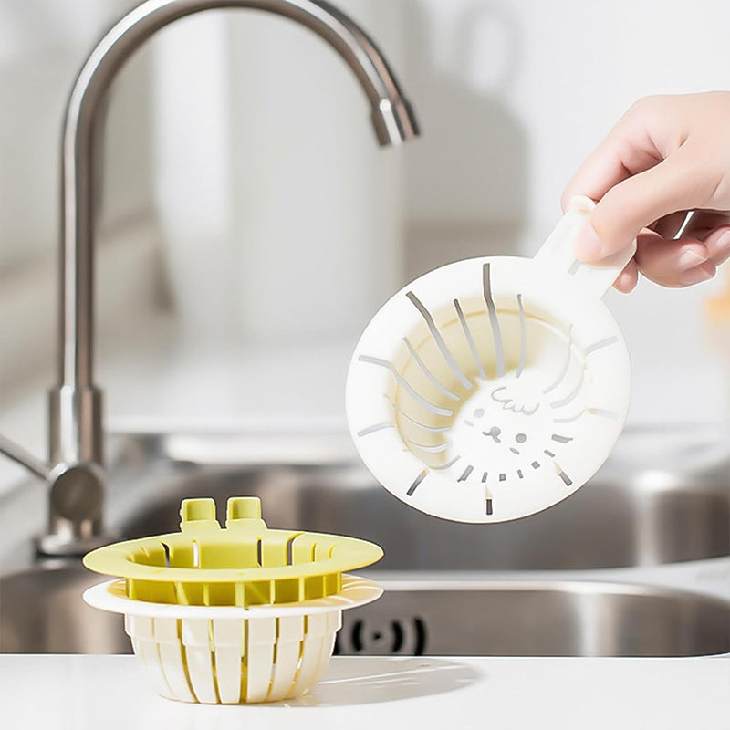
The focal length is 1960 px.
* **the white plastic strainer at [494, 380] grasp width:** 10 centimetres
